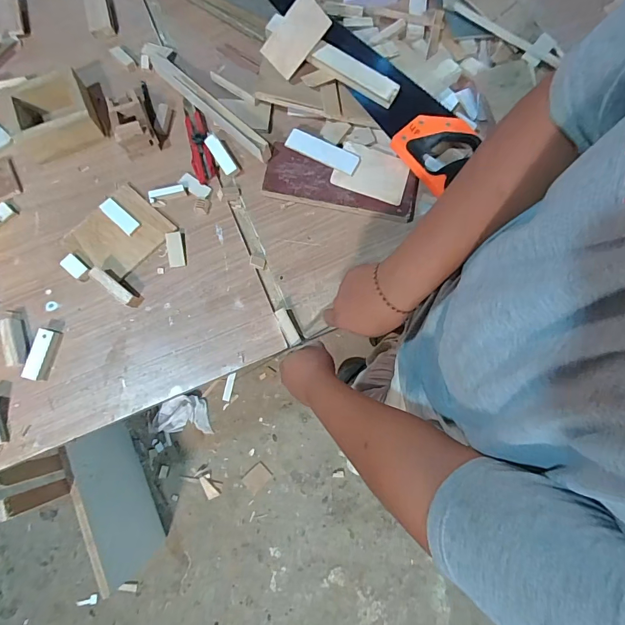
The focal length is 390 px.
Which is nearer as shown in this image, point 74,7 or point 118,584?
point 74,7

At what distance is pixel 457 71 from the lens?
2.131 feet

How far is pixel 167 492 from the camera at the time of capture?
4.020ft

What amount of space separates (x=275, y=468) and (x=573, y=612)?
1138 mm

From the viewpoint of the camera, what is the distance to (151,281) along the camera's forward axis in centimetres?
60.4

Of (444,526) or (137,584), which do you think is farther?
(137,584)

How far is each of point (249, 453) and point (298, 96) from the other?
1.043 m

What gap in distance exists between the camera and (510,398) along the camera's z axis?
0.284m

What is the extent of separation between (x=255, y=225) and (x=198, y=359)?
23.2 cm

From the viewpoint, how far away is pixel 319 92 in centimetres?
62.9

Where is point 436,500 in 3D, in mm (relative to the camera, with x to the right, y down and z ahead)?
(94, 142, 293)

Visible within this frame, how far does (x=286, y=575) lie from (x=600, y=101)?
1.355 m

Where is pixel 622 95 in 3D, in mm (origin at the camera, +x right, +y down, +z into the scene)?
(217, -152, 270)

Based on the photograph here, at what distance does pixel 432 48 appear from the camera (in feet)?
2.203

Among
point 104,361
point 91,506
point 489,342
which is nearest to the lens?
point 489,342

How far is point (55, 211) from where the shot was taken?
2.071 ft

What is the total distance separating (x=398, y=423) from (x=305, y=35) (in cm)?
58.8

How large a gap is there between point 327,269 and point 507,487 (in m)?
0.409

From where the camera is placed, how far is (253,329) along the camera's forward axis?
0.587 m

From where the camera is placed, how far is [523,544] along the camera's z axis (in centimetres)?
22.5

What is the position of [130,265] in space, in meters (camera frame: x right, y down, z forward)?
(-0.285, -0.074, 0.606)

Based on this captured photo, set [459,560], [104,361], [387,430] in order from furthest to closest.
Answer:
[104,361], [387,430], [459,560]

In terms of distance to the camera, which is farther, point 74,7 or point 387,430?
point 74,7
